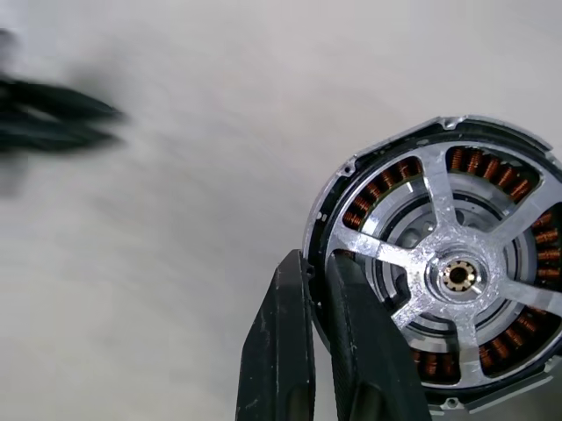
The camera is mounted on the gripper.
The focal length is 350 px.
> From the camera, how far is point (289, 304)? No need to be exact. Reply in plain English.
From where the picture was taken, point (289, 304) is about 7 cm away.
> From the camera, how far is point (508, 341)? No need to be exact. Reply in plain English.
From where the picture was taken, point (508, 341) is about 9 cm away.
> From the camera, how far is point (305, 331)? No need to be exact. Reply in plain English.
From where the picture was taken, point (305, 331) is about 7 cm away.
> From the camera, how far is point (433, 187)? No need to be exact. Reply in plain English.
From where the picture was taken, point (433, 187) is about 9 cm away.
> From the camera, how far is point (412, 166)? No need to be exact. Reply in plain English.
From where the picture was taken, point (412, 166) is about 9 cm away.
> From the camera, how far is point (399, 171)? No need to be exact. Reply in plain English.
From where the picture was taken, point (399, 171) is about 9 cm away.
